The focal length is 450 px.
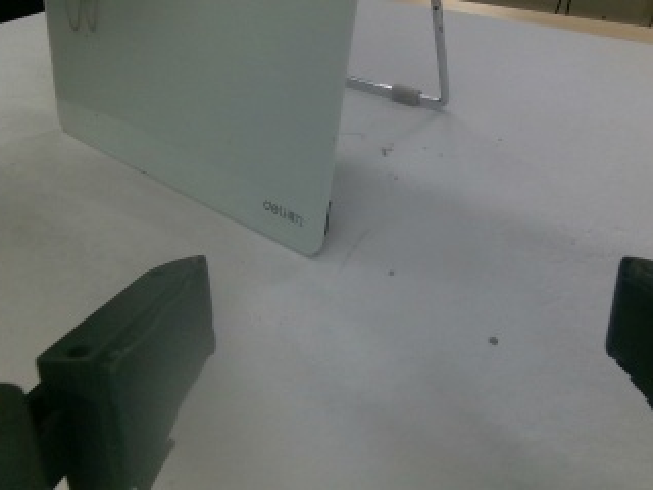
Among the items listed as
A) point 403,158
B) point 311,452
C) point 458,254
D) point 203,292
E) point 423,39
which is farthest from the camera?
point 423,39

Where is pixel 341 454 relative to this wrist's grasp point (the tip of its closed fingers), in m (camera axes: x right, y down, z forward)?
(-0.015, 0.053, 0.015)

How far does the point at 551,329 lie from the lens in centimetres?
14.6

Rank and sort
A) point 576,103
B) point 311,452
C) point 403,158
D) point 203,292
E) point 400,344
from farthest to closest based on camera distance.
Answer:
point 576,103 → point 403,158 → point 400,344 → point 311,452 → point 203,292

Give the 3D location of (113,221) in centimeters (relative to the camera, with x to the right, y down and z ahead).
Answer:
(-9.9, -1.1, 21.7)

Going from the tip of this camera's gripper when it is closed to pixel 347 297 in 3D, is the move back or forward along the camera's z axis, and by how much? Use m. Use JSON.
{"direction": "forward", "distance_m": 0.057}

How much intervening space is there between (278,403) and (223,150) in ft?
0.369

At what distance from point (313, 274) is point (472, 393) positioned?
7.5 centimetres

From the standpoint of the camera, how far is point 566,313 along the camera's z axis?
0.495 feet

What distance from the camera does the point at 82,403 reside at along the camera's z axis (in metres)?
0.063

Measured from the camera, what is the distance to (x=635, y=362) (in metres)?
0.073

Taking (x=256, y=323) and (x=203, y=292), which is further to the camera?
(x=256, y=323)

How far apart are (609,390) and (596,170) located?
0.125 m

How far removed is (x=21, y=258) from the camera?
205mm

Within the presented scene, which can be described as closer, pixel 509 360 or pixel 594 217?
pixel 509 360

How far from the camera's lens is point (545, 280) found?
0.163m

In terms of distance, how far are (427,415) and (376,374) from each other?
0.068 feet

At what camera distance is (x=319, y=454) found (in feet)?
0.415

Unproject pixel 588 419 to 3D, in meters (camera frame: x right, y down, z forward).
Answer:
(0.077, 0.051, 0.123)

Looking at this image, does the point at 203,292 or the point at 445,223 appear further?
the point at 445,223

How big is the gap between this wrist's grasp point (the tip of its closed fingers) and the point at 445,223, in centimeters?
9.0

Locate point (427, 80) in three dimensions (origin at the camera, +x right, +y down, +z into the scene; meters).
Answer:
(0.070, -0.114, 0.301)

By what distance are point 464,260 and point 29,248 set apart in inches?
7.47

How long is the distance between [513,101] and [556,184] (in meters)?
0.088

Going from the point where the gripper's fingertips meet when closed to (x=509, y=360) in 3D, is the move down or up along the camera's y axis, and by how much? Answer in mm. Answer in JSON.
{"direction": "down", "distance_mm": 31}

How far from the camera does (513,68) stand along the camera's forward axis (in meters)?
0.300

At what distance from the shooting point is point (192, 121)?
20.6 centimetres
